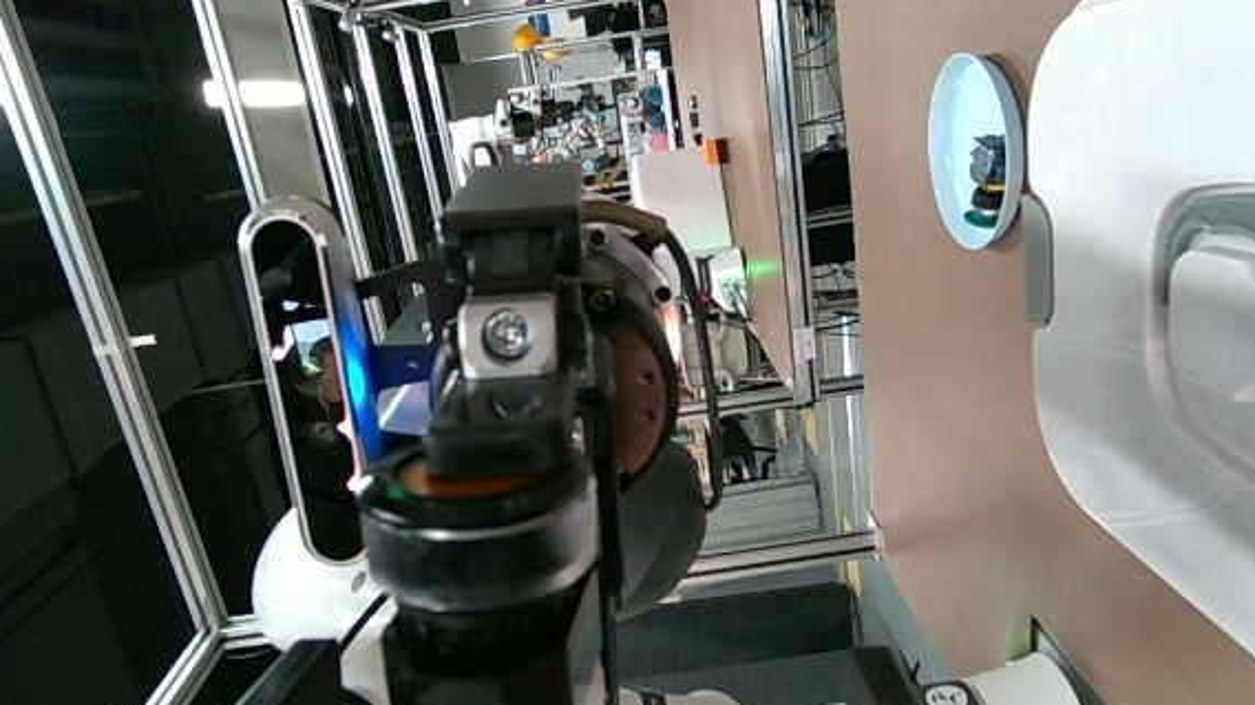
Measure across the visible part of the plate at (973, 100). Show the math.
Real size: about 17.6 cm
Edge pixels: (976, 56), (976, 248)
Apparent size = 248 - 56 = 192 px
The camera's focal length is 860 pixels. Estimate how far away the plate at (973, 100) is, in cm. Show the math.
Distance from the camera = focal length * real size / apparent size = 860 * 17.6 / 192 = 78.8 cm
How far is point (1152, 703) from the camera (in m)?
0.655
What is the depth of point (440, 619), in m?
0.125
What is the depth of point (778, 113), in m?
1.938
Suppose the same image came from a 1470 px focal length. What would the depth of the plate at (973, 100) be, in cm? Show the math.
Distance from the camera = focal length * real size / apparent size = 1470 * 17.6 / 192 = 134.8 cm
